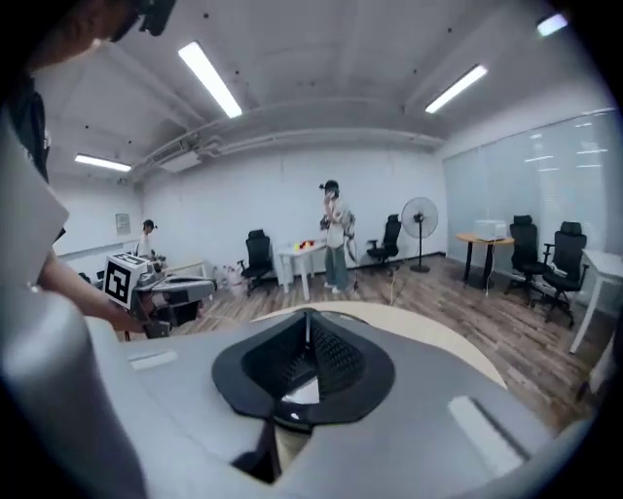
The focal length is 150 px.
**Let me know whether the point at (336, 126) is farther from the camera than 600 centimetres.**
no

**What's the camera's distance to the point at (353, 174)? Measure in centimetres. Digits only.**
306.9

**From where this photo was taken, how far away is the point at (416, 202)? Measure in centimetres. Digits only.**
258.8

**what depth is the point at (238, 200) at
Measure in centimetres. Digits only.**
310.4

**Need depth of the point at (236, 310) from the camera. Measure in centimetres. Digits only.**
220.3

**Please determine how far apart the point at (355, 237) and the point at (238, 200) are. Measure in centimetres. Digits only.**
281.9

